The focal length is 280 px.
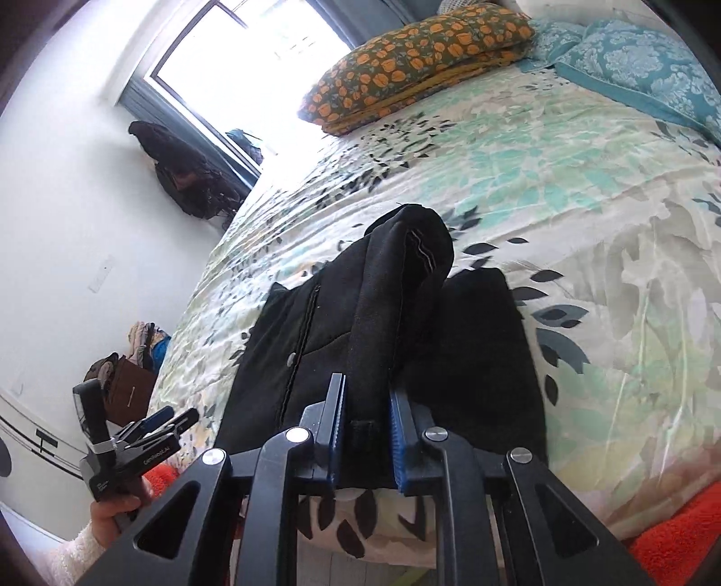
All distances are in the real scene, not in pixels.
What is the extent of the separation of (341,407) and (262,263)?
589 millimetres

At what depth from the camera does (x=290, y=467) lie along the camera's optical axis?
0.210 feet

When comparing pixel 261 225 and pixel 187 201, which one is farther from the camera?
pixel 187 201

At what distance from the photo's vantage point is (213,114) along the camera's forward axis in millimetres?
2204

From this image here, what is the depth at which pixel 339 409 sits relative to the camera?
93 mm

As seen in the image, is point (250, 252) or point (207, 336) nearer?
point (207, 336)

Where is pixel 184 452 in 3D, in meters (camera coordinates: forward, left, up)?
(0.369, 0.322, -0.255)

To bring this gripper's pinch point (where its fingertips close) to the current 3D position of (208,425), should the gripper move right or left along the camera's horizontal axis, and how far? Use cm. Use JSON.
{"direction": "left", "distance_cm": 25.6}

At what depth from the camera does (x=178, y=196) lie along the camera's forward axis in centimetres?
201.7

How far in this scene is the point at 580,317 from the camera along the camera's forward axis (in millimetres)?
177

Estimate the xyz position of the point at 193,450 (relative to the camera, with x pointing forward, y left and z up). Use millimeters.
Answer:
(360, 292, -239)

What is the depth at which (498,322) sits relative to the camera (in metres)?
0.207

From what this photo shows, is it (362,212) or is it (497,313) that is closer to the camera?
(497,313)

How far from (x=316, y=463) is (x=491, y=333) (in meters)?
0.178

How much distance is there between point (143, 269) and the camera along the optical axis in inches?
67.73

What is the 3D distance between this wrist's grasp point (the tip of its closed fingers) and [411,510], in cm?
12.8

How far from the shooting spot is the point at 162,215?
6.317ft

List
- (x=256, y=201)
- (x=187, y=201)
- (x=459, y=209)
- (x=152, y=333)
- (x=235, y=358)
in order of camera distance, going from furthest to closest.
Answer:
1. (x=187, y=201)
2. (x=152, y=333)
3. (x=256, y=201)
4. (x=235, y=358)
5. (x=459, y=209)

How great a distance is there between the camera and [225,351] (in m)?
0.478

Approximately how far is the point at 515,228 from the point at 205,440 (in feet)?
1.726

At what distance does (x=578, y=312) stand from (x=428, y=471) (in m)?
0.201

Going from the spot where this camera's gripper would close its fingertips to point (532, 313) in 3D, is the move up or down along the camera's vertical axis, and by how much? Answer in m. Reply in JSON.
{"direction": "up", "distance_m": 0.033}

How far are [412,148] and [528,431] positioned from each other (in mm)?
612

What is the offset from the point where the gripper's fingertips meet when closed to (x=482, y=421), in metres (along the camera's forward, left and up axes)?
(0.041, -0.081, -0.042)

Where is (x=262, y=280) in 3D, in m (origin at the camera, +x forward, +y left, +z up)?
(0.560, 0.216, 0.061)

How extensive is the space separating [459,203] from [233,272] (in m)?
0.629

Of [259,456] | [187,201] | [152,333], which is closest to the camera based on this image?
[259,456]
